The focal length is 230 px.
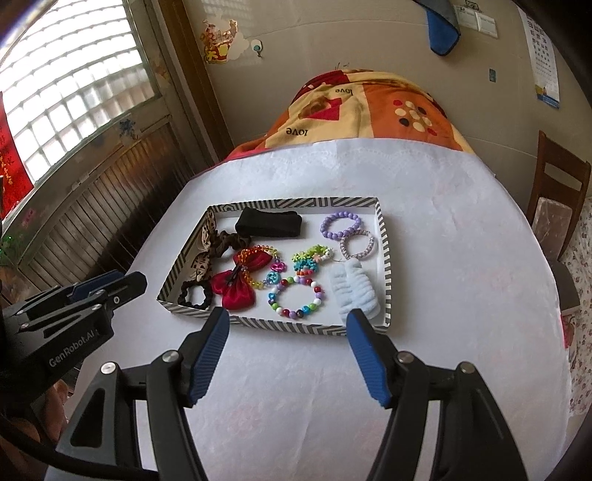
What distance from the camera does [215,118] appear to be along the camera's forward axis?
2.433 feet

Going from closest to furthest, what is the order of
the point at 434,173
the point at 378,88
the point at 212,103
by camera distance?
1. the point at 434,173
2. the point at 378,88
3. the point at 212,103

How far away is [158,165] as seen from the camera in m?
0.589

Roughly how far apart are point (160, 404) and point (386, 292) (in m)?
0.257

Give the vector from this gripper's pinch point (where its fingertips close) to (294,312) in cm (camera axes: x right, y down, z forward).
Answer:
(1.0, 3.9, 15.2)

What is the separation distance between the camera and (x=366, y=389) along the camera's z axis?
20.6cm

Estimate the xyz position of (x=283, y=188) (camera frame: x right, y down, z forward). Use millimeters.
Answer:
(-5, -130, 449)

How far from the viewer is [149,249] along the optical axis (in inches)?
17.79

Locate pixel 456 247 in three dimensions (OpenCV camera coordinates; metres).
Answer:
(0.276, -0.009, 0.291)

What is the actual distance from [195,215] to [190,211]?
0.101ft

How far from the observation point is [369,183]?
0.399m

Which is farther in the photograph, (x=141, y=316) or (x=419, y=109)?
(x=419, y=109)

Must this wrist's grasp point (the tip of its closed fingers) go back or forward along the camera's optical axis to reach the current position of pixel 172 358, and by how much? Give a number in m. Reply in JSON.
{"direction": "back", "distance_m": 0.057}

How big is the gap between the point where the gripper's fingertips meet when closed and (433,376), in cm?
8.7

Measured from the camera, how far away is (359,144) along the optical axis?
0.424 metres

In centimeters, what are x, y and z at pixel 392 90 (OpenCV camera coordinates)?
(31.0, -46.9, 47.9)

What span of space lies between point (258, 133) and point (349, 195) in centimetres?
58.8

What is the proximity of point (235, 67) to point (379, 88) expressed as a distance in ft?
1.616

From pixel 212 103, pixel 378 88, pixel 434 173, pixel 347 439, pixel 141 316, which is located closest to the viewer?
pixel 347 439

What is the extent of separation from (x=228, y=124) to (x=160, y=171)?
36.6 cm

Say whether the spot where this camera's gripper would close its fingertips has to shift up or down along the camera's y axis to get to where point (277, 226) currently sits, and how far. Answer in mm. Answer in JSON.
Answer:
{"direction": "up", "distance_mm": 79}

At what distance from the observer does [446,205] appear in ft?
1.133

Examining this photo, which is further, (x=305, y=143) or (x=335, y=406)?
(x=305, y=143)

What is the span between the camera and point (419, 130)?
40.9 cm

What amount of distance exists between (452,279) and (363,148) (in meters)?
0.311

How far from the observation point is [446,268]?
0.274 m

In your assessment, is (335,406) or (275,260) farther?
(275,260)
